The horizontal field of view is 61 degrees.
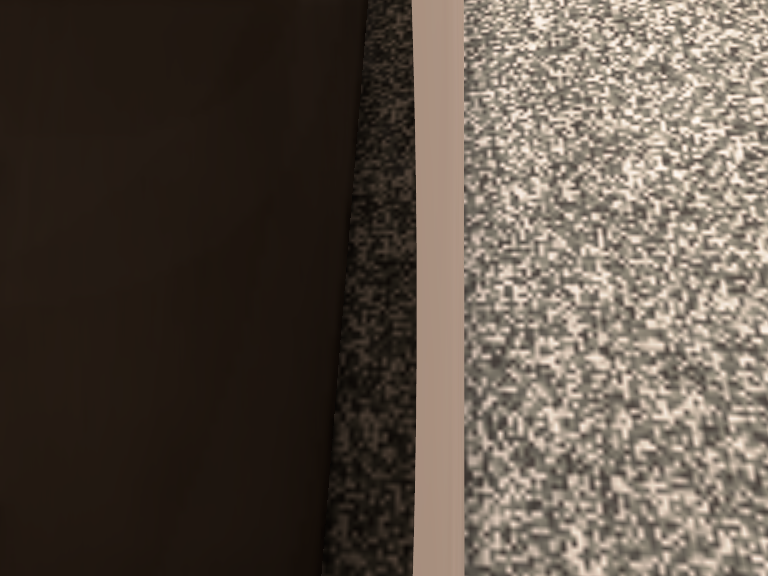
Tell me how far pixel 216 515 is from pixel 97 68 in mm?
229

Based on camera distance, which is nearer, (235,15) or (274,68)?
(235,15)

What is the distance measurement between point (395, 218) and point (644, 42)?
0.388 m

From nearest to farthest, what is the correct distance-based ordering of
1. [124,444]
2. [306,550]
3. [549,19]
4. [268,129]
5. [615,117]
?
[124,444] → [268,129] → [306,550] → [615,117] → [549,19]

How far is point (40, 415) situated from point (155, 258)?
3.62 inches

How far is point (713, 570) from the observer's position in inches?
21.94

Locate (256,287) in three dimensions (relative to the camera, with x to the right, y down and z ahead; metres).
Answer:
(-0.081, 0.000, 0.410)

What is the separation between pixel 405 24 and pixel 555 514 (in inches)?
24.87

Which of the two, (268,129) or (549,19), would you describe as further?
(549,19)

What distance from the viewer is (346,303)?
70.1 centimetres

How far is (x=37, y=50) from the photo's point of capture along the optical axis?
200 mm

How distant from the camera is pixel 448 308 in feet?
0.187

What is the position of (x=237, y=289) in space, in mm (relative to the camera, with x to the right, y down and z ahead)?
(-85, 1, 376)

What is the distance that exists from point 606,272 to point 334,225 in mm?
290

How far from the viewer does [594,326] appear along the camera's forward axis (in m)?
0.659

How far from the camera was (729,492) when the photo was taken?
58.1 cm

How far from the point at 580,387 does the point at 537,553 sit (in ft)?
0.527

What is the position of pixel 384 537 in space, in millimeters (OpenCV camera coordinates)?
(0, 231, 599)

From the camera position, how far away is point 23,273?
0.194 meters

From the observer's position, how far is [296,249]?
1.663 ft

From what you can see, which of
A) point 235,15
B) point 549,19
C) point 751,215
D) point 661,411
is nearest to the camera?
point 235,15

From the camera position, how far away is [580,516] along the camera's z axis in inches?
23.11

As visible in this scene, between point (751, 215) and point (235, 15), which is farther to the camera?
point (751, 215)
